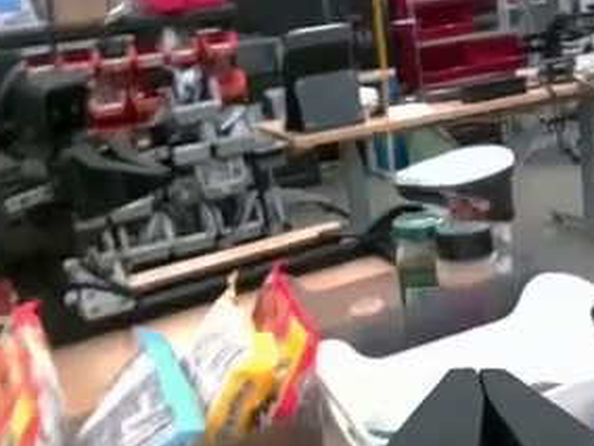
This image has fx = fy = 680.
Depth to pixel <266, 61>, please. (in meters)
2.57

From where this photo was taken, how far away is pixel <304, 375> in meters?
0.35

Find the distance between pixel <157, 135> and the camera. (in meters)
2.35

